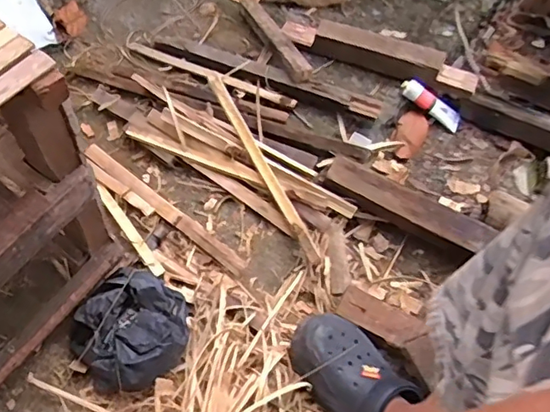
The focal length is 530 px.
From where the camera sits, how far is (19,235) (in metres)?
0.559

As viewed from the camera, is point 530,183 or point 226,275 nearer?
point 226,275

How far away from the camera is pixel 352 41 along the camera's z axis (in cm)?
111.5

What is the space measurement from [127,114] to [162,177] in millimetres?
152

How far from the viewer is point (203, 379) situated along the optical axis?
0.767 metres

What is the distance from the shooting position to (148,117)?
38.42 inches

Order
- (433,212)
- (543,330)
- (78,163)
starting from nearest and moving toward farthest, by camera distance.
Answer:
1. (543,330)
2. (78,163)
3. (433,212)

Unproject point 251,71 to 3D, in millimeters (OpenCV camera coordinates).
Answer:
(-54, -271, 1074)

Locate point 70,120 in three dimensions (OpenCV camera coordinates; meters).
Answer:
(-0.226, -0.095, 0.555)

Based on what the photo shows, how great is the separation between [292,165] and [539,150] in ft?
1.621

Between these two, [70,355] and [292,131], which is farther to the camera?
[292,131]

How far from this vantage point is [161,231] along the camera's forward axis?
891 mm

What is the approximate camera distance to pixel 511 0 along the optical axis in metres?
1.340

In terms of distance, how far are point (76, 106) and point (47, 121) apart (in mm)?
534

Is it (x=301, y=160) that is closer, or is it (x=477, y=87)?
(x=301, y=160)

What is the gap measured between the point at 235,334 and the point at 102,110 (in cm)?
51.0

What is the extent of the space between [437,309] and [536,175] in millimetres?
513

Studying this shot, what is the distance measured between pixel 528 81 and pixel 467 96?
0.105 metres

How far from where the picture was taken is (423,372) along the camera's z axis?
78.7cm

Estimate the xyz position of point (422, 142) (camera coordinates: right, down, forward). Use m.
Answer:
(0.283, -0.125, 1.103)

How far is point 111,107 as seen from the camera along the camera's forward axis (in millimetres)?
992

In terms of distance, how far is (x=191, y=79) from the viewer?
3.524 ft

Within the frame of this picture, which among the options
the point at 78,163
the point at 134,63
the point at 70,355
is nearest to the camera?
the point at 78,163
